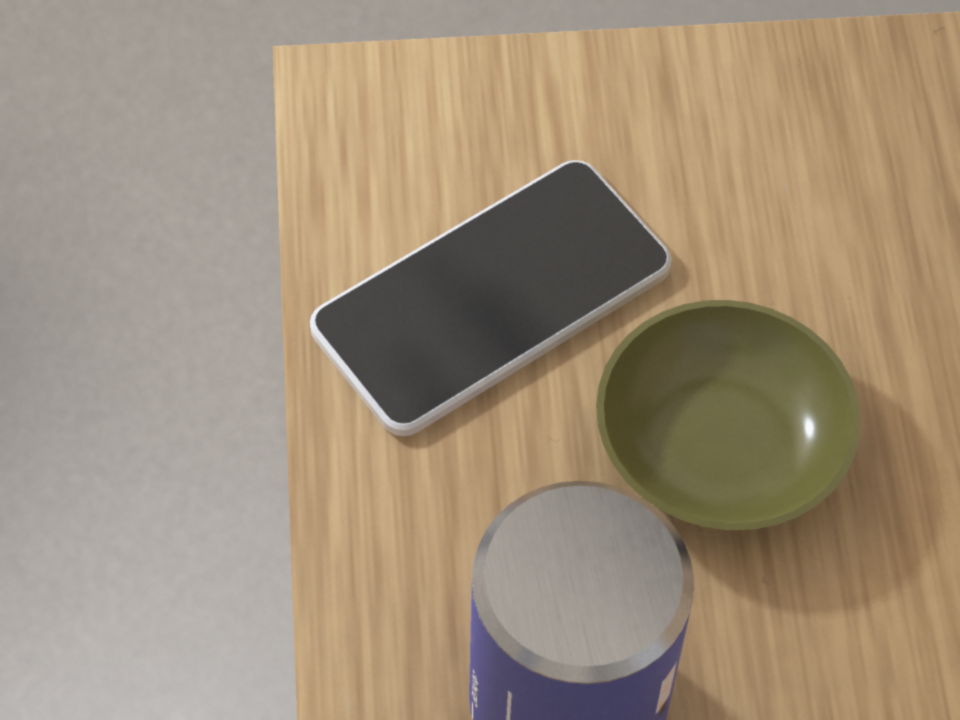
Distance of the bowl at column 728, row 415 relative to the can at column 578, row 607?
About 183 millimeters, straight-line.

Now determine: the point at column 167, row 500 or the can at column 578, row 607, which is farther from the camera?
Farther: the point at column 167, row 500

What depth does the camera see the phone at column 489, row 297 at?
The camera is 929 millimeters from the phone at column 489, row 297.

Nearer to camera: the bowl at column 728, row 415, or the point at column 635, row 589?
The point at column 635, row 589 sits closer.

Tell me how far into the scene the point at column 332, row 274 sits, measured from the camera.
Maybe 943 millimeters.

is the point at column 789, row 384 more distant from the lens than the point at column 71, row 164
Yes or no?
No.

How far apart, point to point, are the point at column 332, row 274 and the phone at column 489, row 297?
They're about 67 millimeters apart.

Between the point at column 167, row 500 and the point at column 789, row 384, how far is it?
About 1031 millimeters apart.

